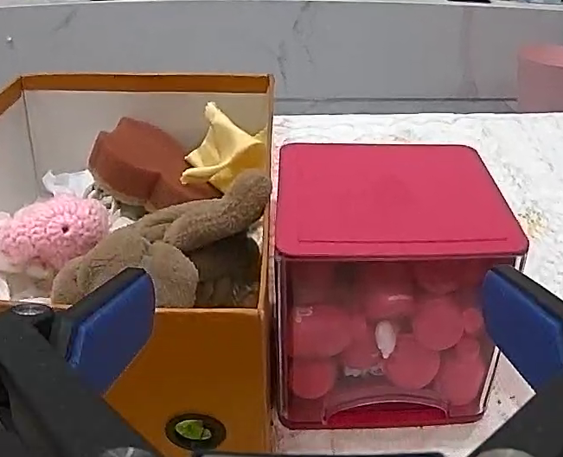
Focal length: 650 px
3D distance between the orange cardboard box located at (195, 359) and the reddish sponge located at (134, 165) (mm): 219
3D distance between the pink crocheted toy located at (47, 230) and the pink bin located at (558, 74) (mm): 1460
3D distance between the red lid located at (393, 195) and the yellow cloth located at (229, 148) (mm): 153
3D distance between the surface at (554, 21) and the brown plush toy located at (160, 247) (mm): 1817
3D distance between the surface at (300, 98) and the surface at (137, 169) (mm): 1458
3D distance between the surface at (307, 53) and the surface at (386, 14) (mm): 250
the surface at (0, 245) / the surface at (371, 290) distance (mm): 202
